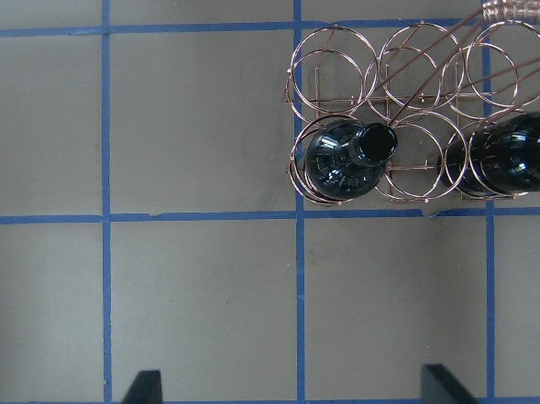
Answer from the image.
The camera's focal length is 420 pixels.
Question: Tell me the sideways offset of the glossy black wine bottle at pixel [349, 151] relative to the end effector. Give it in m.
Answer: right by 0.053 metres

Question: To line the tool tip up with the glossy black wine bottle at pixel [349, 151], do you move up or down in the image?
Answer: up

Question: Does the TCP fall short of the glossy black wine bottle at pixel [349, 151] after 0.1 metres along its heading? Reply YES or NO.
Answer: YES

